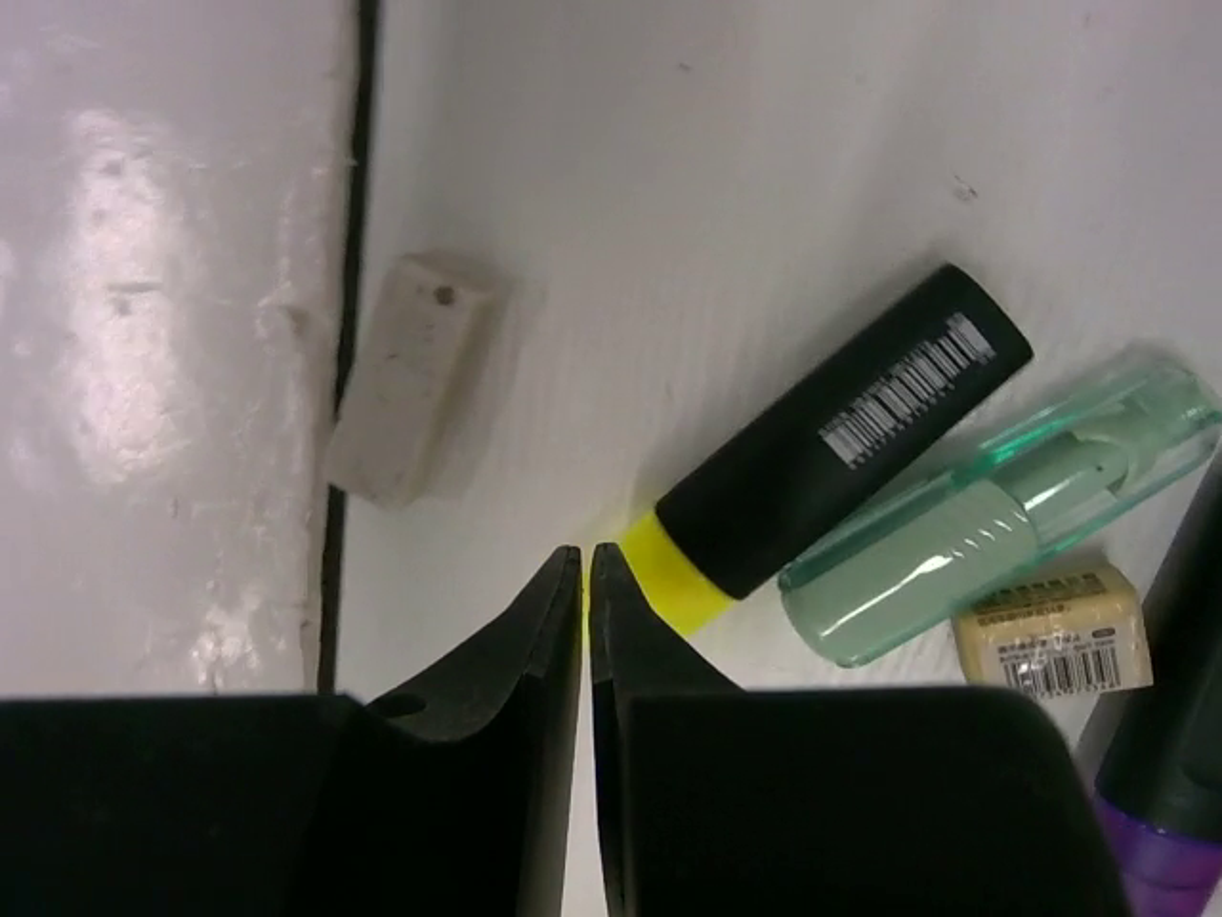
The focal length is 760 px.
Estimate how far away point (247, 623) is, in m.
0.203
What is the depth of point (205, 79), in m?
0.156
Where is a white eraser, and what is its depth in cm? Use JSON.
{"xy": [411, 379], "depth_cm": 15.7}
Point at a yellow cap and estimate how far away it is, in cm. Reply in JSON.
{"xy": [673, 577], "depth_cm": 15.4}
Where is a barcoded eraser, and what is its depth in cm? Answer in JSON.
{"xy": [1054, 627], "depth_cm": 14.5}
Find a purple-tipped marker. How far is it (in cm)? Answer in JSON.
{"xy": [1165, 784], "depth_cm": 14.8}
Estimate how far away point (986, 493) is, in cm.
14.1
